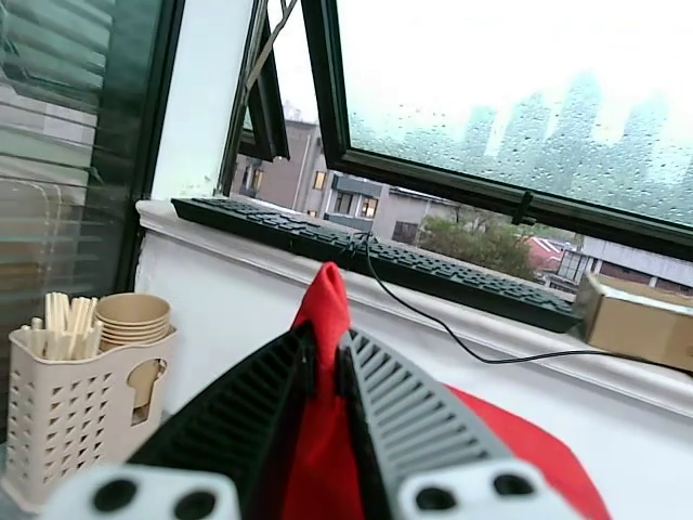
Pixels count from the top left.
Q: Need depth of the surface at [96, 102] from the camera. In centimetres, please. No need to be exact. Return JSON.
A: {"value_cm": 62}
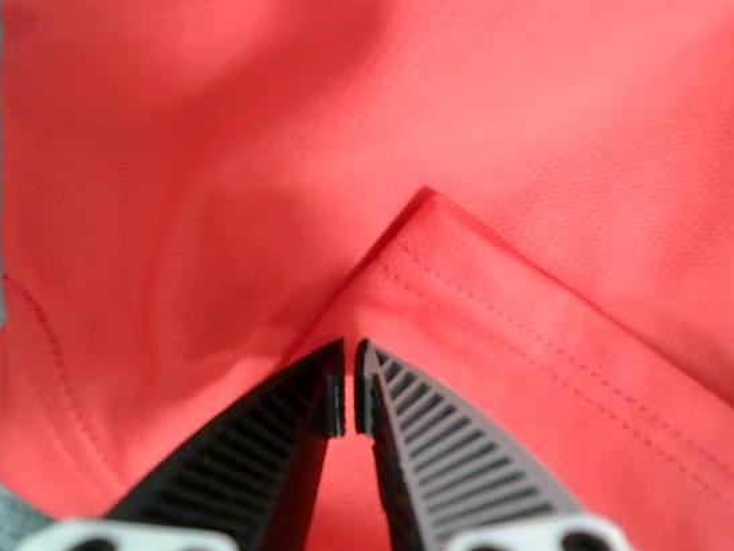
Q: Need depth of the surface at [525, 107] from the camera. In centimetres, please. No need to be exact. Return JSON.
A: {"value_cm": 12}
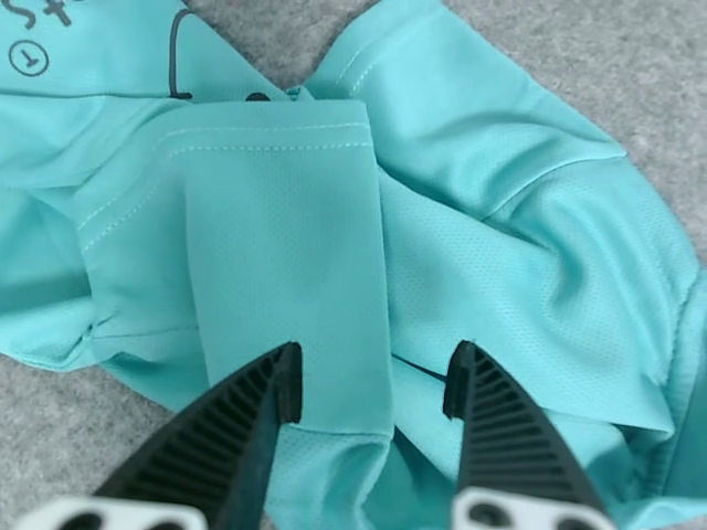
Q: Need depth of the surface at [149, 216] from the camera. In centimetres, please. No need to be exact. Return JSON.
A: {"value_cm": 17}
